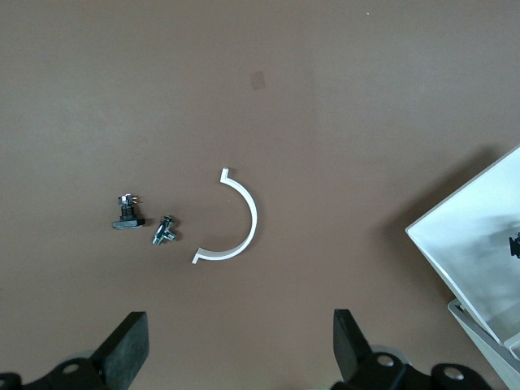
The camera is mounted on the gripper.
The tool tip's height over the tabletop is 436 millimeters.
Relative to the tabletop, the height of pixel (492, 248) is 41 millimeters.
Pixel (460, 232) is 42 millimeters above the tabletop.
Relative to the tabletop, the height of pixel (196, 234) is 0 millimeters.
